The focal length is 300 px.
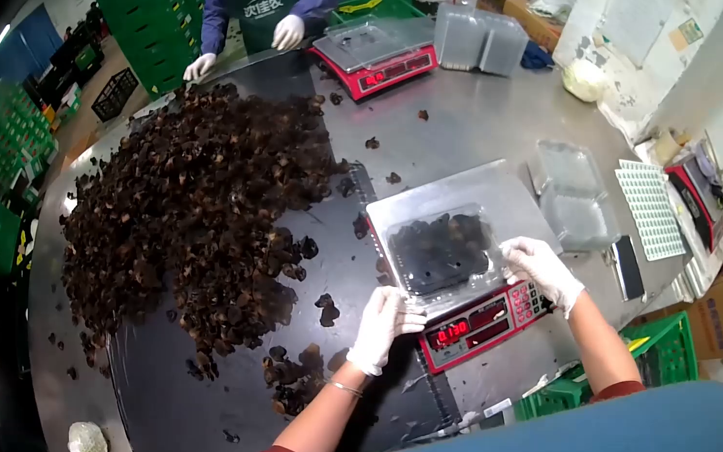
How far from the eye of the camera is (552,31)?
0.84 m

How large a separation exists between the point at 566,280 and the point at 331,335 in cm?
40.2

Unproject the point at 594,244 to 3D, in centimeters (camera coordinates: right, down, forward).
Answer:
(47.5, 3.6, 47.7)

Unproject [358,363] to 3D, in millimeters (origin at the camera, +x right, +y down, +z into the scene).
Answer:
(-8, 170, 344)

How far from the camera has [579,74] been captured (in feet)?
2.15

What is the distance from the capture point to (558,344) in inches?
17.97

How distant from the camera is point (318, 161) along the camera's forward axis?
2.134 feet

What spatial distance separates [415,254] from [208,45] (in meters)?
1.05

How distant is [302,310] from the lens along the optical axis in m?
0.54

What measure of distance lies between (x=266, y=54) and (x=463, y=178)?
87.8cm

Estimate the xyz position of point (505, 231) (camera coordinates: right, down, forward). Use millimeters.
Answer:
(240, 8, 460)

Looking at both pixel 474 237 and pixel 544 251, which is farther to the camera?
pixel 474 237

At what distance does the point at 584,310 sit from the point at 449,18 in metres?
0.86

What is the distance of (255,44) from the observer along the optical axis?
34.83 inches

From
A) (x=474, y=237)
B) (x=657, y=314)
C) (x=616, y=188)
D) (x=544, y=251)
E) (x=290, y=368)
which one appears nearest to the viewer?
(x=544, y=251)

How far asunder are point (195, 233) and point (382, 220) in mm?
400

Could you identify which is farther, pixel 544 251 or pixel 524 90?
pixel 524 90

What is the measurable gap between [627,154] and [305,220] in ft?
3.16

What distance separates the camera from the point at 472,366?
0.47 m

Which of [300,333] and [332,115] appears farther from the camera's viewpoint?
[332,115]

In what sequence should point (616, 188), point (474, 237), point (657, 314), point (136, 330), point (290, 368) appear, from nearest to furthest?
1. point (474, 237)
2. point (290, 368)
3. point (136, 330)
4. point (616, 188)
5. point (657, 314)

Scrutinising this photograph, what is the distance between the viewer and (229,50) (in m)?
2.06

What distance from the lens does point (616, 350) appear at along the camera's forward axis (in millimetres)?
253
